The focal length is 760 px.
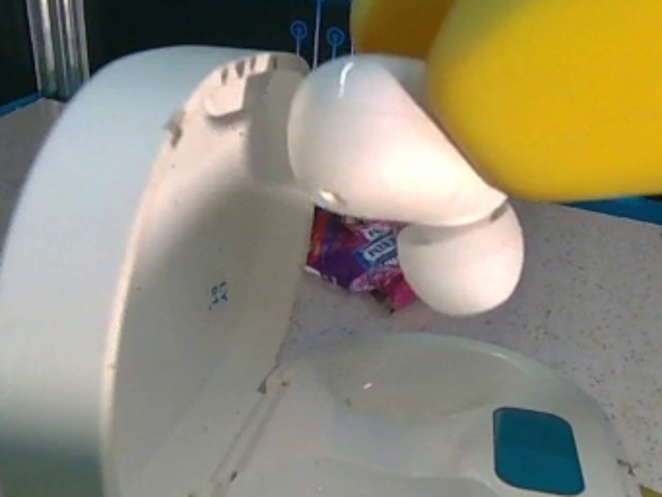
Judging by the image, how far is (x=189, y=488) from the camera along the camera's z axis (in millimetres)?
68

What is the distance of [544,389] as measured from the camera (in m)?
0.09

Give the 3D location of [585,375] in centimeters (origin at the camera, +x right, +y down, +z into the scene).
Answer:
(15.0, 7.5, 43.1)

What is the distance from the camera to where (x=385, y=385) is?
84 mm

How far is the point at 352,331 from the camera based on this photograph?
0.46m

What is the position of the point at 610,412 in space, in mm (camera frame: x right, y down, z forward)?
(154, 91, 403)

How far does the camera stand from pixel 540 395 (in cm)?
8.5

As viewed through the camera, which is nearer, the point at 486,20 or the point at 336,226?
the point at 486,20

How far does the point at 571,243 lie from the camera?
576mm

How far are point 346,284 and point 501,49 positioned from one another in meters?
0.44

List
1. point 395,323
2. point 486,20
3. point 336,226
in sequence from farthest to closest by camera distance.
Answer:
point 336,226
point 395,323
point 486,20

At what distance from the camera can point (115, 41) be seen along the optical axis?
31.78 inches

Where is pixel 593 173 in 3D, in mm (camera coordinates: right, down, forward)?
(20, -6, 56)

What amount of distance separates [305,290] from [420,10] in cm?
42.7

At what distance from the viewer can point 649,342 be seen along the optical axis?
0.46 meters

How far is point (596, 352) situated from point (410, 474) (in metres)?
0.41

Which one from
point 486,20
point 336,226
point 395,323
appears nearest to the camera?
point 486,20

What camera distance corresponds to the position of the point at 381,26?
0.235ft

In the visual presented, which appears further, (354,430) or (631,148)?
(354,430)

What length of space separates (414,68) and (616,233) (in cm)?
57.7

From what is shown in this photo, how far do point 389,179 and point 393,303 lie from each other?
41.5 centimetres

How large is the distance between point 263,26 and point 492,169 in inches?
28.30

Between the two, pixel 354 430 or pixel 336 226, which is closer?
pixel 354 430
